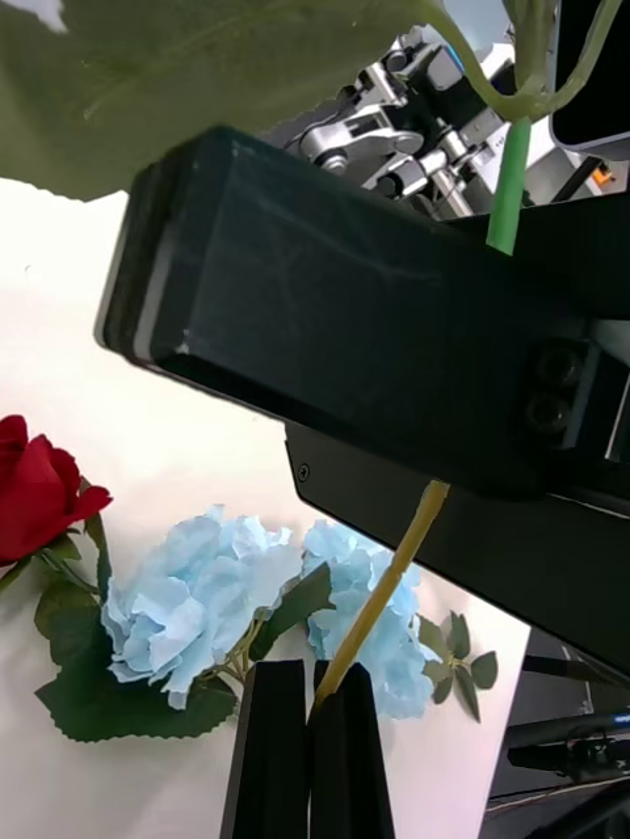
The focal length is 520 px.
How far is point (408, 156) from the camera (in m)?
1.918
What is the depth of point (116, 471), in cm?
36.6
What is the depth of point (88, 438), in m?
0.363
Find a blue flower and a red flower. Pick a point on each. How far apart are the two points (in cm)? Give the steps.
Blue flower: pixel (190, 601), depth ≈ 25.5 cm
Red flower: pixel (38, 490), depth ≈ 25.0 cm
Gap across the image ≈ 9.2 cm
Depth gap = 25.5 − 25.0 = 0.5 cm
Distance = √(gap across the image² + depth gap²) = √(9.2² + 0.5²) = 9.2 cm
